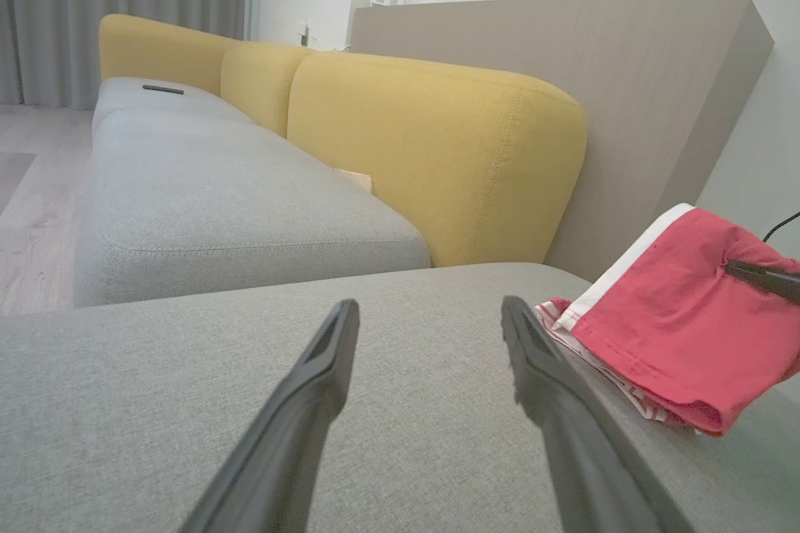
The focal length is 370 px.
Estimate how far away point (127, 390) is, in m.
0.221
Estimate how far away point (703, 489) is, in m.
0.268
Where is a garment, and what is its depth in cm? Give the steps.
Pixel: (669, 323)
Edges: (636, 240), (756, 397)
Apparent size = sqrt((756 - 636)**2 + (397 - 240)**2) = 198 px
Physical size ~ 15.8 cm
Depth = focal length * physical size / apparent size = 370 * 15.8 / 198 = 29.5 cm
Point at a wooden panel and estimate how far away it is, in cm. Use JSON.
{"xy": [624, 89], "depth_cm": 77.5}
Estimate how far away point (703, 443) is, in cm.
31.3
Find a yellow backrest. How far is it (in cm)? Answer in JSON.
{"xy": [434, 142], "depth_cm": 79.6}
